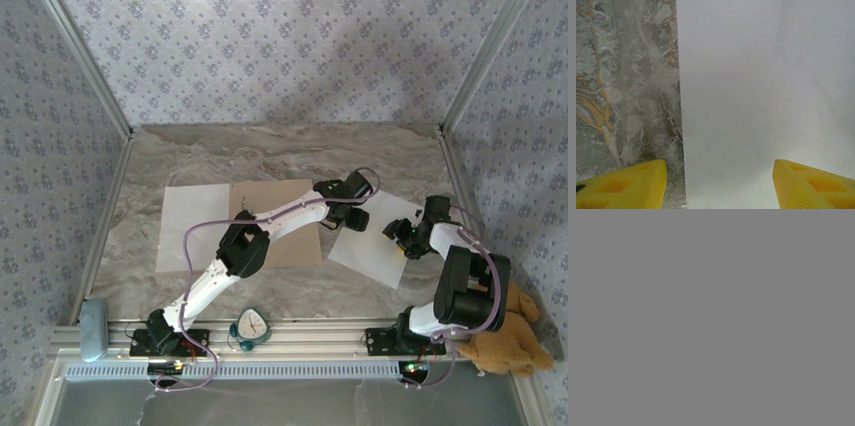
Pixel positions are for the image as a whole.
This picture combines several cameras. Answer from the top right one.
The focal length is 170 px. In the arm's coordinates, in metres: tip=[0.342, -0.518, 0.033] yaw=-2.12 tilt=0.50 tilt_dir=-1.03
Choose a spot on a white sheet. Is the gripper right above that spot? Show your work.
White sheet: pixel (763, 87)
Where the gripper would land: (716, 164)
Gap right in the image ≈ 0.029 m
Gap up in the image ≈ 0.046 m
Image right, in the arm's axes = (cos(yaw), sin(yaw)) = (cos(-2.12), sin(-2.12)) = (-0.522, -0.853)
Image up, in the arm's axes = (-sin(yaw), cos(yaw)) = (0.853, -0.522)
Move = gap right × image right + gap up × image up = 0.029 × (-0.522, -0.853) + 0.046 × (0.853, -0.522) = (0.024, -0.049) m
New position = tip + move = (0.342, -0.518) + (0.024, -0.049) = (0.366, -0.567) m
Length of the move = √(0.024² + (-0.049)²) = 0.055 m
Lined up (within 0.02 m)? 0.055 ≥ 0.02, so no
